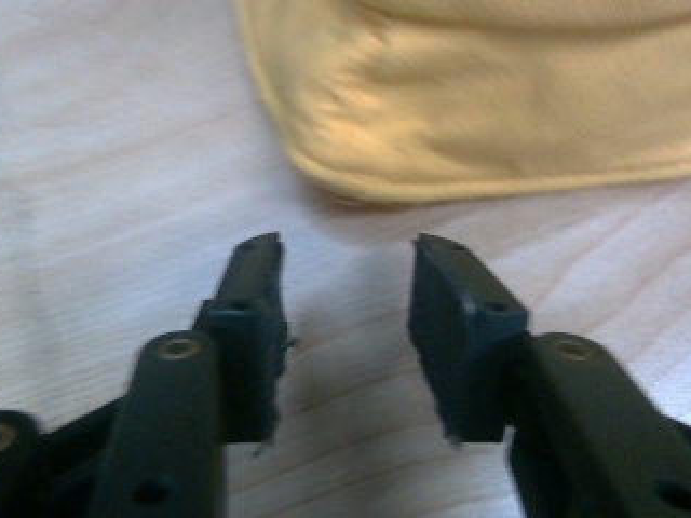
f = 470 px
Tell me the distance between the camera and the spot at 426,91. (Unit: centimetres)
It's 10.4 centimeters away.

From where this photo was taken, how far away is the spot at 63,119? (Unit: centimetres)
It's roughly 14.4 centimeters from the lens.

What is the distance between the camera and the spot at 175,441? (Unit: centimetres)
The camera is 5.3 centimeters from the spot at 175,441.

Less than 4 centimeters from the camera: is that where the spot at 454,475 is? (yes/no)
No

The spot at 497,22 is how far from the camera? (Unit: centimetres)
That's 9.4 centimeters.

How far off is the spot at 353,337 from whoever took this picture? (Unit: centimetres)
About 11.6 centimeters from the camera.

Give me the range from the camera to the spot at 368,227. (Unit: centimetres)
The camera is 12.5 centimeters from the spot at 368,227.

